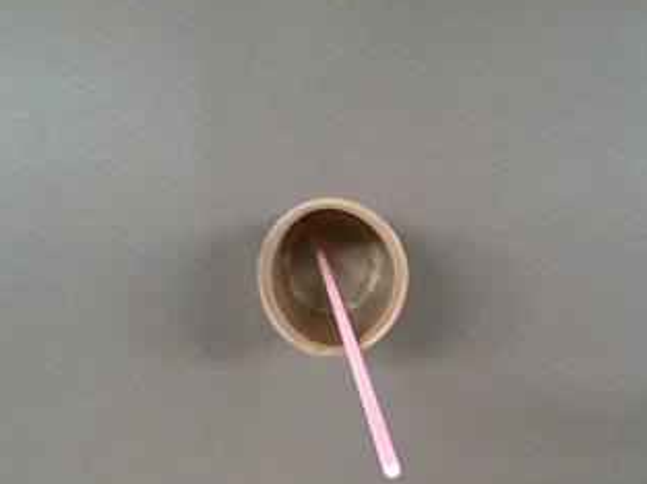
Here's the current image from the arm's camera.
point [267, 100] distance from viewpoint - 0.54 m
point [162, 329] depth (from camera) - 0.55 m
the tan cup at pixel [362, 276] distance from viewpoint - 0.53 m
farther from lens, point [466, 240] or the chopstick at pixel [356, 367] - point [466, 240]
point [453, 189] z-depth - 0.54 m
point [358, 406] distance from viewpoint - 0.55 m
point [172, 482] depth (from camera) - 0.55 m
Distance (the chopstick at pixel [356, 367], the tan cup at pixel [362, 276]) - 0.15 m
